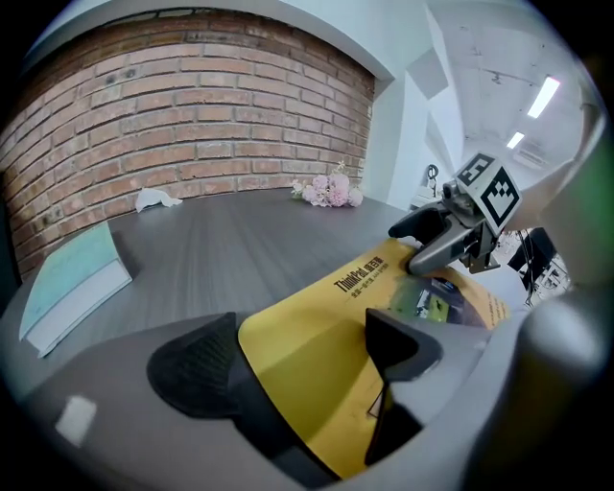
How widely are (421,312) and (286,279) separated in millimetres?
145

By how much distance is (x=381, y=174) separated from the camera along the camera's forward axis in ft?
2.352

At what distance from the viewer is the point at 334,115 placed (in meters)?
0.526

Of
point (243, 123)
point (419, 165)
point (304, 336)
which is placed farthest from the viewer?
point (419, 165)

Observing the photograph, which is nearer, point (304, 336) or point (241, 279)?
point (304, 336)

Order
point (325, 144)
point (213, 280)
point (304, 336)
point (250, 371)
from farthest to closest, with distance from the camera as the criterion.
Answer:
point (325, 144)
point (213, 280)
point (304, 336)
point (250, 371)

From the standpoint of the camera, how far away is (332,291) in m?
0.138

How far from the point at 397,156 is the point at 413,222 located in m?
0.646

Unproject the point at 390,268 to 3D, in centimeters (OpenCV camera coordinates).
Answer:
(11.6, 3.3, 17.5)

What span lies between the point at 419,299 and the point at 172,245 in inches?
13.35

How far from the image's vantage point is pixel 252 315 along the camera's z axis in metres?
0.108

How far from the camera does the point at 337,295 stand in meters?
0.133

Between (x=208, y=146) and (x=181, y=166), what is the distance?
0.105 meters

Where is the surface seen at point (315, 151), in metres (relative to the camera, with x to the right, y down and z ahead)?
(0.050, -0.400, 0.573)

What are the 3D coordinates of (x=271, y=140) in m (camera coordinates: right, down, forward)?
(-0.116, -0.375, 0.457)

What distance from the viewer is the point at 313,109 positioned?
0.469 m

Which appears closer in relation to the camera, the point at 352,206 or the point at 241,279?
the point at 241,279

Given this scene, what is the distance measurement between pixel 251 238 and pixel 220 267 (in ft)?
0.235

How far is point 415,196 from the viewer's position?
929mm

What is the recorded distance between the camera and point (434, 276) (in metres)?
0.160

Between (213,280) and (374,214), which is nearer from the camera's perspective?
(213,280)

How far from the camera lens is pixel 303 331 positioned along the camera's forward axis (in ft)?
0.329

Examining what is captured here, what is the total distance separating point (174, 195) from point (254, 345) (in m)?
0.520
